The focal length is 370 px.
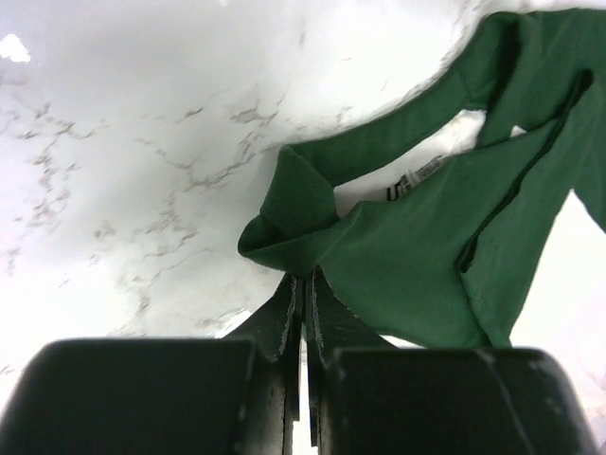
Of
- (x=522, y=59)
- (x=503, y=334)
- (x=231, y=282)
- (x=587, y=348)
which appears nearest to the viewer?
(x=231, y=282)

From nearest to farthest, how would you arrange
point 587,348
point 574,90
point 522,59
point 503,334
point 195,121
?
point 195,121
point 522,59
point 574,90
point 503,334
point 587,348

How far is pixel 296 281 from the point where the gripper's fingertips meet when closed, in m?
0.02

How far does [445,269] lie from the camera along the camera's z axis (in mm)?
241

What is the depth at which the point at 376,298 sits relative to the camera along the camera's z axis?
0.705 ft

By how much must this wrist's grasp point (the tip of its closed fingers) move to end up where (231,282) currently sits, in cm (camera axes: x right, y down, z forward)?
(-3.3, 0.6, 1.9)

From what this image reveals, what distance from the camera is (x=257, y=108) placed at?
0.15m

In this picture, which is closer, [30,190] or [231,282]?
[30,190]

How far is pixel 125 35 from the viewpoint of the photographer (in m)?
0.12

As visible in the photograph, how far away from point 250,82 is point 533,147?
203 mm

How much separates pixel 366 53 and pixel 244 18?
6.0cm

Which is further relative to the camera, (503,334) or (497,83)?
(503,334)

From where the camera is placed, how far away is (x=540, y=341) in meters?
0.38

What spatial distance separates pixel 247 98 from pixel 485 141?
0.516 ft

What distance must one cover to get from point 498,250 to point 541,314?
14.6cm

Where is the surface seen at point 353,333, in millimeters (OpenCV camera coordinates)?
(10, 23, 83)

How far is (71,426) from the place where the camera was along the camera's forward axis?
1.17 inches

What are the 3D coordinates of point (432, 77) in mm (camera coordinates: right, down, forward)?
(65, -80, 195)

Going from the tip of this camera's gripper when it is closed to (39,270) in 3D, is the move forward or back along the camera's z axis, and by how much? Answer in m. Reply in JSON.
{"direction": "back", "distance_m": 0.023}

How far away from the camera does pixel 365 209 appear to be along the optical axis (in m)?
0.19

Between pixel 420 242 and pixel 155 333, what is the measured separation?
151 millimetres

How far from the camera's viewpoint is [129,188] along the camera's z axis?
0.13 m

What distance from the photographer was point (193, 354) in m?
0.03

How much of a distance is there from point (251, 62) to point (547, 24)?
19.9 cm

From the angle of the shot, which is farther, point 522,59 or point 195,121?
point 522,59

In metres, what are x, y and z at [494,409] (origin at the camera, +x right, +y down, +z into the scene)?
(0.015, 0.015, 0.030)

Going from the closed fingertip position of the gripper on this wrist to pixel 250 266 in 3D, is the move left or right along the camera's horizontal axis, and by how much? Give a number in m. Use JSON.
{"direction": "left", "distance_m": 0.025}
